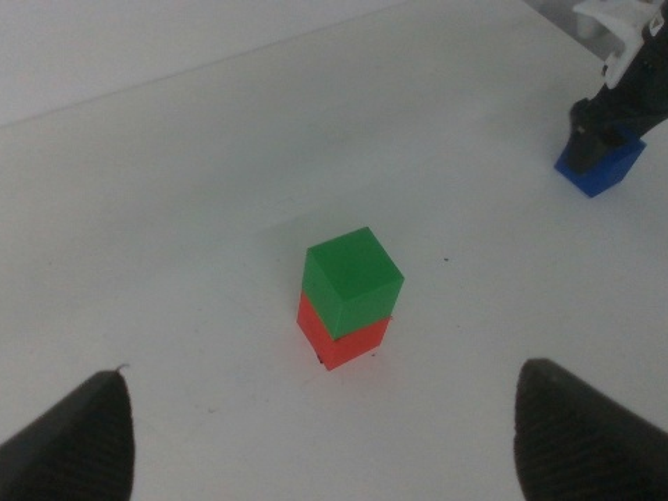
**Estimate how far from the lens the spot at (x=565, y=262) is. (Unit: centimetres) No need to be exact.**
57 cm.

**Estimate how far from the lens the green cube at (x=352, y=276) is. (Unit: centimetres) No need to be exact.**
42 cm.

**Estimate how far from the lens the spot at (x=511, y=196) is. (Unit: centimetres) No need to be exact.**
61 cm.

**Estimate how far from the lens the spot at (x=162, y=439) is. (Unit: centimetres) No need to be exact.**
44 cm.

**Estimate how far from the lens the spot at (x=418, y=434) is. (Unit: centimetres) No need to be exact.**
46 cm.

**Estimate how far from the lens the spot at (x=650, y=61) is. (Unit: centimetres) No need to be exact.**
51 cm.

